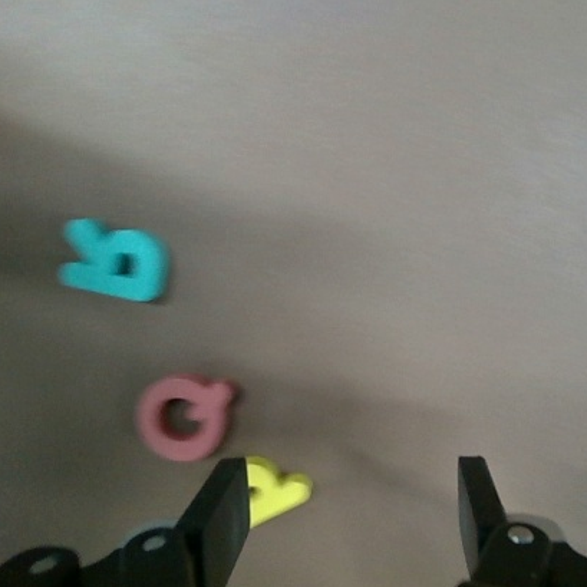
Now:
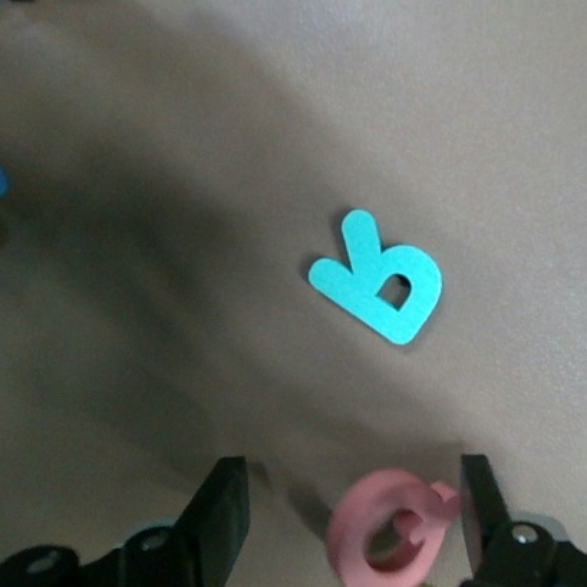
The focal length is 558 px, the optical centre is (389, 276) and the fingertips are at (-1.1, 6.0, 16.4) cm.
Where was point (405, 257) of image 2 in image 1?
[124, 240]
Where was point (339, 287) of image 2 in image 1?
[83, 278]
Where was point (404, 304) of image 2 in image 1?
[136, 273]
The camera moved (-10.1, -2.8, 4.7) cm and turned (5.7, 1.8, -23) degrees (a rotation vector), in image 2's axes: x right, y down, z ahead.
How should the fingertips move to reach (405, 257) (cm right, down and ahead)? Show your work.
Match in image 1: (124, 240)
Lens distortion: small
With the camera's turn undone = (124, 240) rotated by (-5.7, -1.8, 23) degrees = (130, 189)
Parallax in x = 130 - 405 = -275 px
Pixels from centre = 130 - 389 = -259 px
Depth = (focal length * move right - pixels from centre * move ahead) / parallax = (558 * (-10.1) - (-259) * 4.7) / (-275) = (-5635.8 - (-1217.3)) / (-275) = -4418.5 / (-275) = 16.1 cm
Right of the camera = (x - centre x) * depth / focal length = (405 - 389) * 16.1 / 558 = 0.5 cm
Down from the camera = (y - centre y) * depth / focal length = (257 - 276) * 16.1 / 558 = -0.5 cm
From the fingertips = (right, down, depth) - fingertips = (0.5, -0.5, 16.1) - (-1.1, 6.0, 16.4) = (1.6, -6.5, -0.3) cm
Would the fingertips close on that exact spot? no
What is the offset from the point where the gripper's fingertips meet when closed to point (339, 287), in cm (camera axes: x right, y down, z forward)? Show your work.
Match in image 1: (83, 278)
Lens distortion: small
With the camera's turn undone = (83, 278) rotated by (-5.7, -1.8, 23) degrees = (75, 208)
Parallax in x = 75 - 339 = -264 px
Pixels from centre = 75 - 389 = -314 px
Depth = (focal length * move right - pixels from centre * move ahead) / parallax = (558 * (-10.1) - (-314) * 4.7) / (-264) = (-5635.8 - (-1475.8)) / (-264) = -4160 / (-264) = 15.8 cm
Right of the camera = (x - centre x) * depth / focal length = (339 - 389) * 15.8 / 558 = -1.4 cm
Down from the camera = (y - centre y) * depth / focal length = (287 - 276) * 15.8 / 558 = 0.3 cm
From the fingertips = (right, down, depth) - fingertips = (-1.4, 0.3, 15.8) - (-1.1, 6.0, 16.4) = (-0.3, -5.7, -0.6) cm
Would the fingertips close on that exact spot? no
